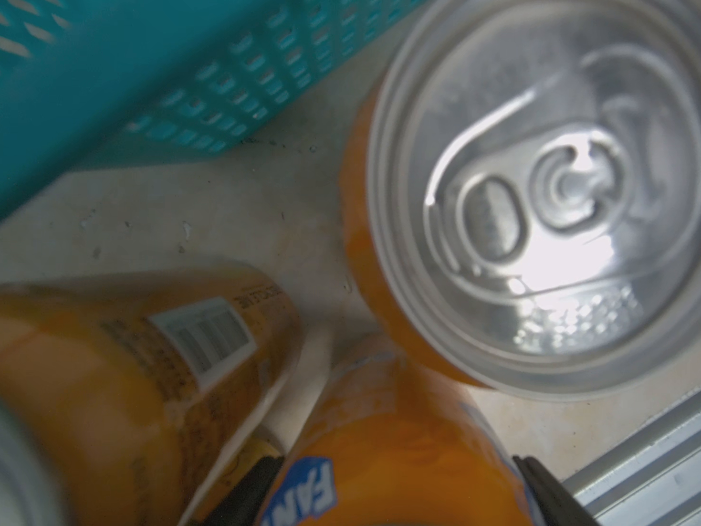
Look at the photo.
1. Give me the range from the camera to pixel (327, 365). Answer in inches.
~6.2 in.
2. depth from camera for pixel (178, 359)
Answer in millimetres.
~71 mm.
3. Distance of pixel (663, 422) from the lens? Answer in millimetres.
~145 mm.
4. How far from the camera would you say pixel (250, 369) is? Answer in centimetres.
~9.4 cm.
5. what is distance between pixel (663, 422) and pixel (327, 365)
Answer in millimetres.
~178 mm.
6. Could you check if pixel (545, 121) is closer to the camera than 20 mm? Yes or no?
No.
